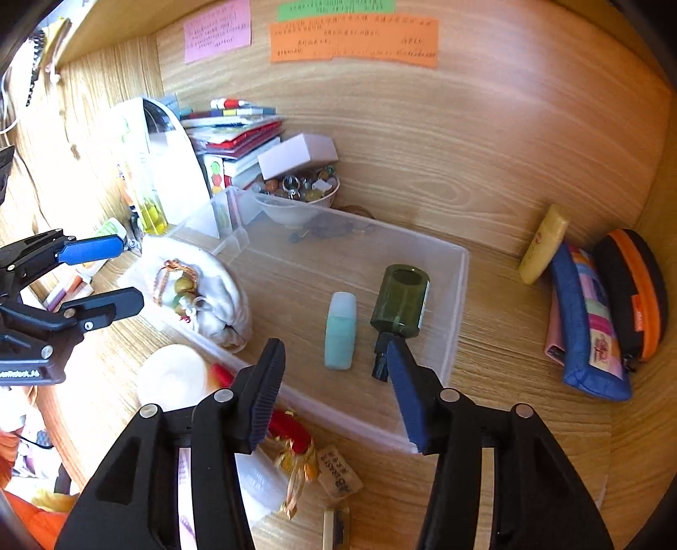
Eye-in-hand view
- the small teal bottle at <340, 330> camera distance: 21.6 centimeters.
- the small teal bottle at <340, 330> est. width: 2.5 centimeters.
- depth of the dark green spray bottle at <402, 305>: 20.2 centimeters.
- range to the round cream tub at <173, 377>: 13.2 centimeters.
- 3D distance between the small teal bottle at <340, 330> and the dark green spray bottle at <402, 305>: 5.5 centimeters.
